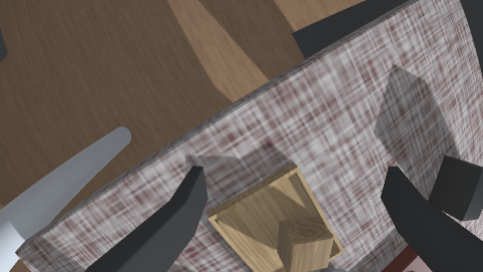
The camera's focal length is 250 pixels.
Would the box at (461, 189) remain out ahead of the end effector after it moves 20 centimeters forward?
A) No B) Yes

A

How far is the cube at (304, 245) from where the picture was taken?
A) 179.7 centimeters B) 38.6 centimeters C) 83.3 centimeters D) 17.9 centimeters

D

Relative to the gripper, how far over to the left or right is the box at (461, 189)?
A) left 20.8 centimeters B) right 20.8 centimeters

B

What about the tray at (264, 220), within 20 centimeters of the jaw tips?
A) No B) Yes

B

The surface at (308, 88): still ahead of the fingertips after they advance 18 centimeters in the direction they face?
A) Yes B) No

B

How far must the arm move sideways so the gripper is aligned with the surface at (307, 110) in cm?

right 1.4 centimeters

